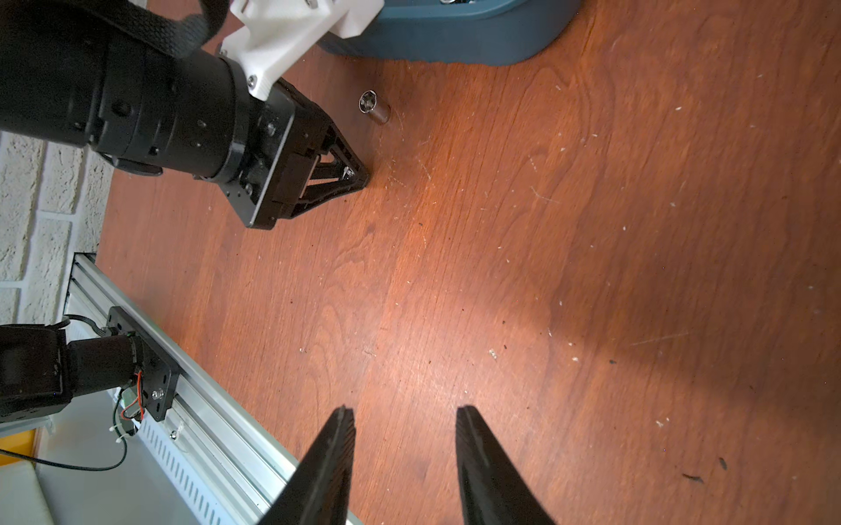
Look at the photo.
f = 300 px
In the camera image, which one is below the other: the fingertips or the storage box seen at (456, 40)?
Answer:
the fingertips
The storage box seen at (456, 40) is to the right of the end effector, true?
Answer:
yes
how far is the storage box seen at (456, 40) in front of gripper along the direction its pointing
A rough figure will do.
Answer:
0.15 metres
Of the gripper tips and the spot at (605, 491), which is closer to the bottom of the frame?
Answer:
the spot at (605, 491)
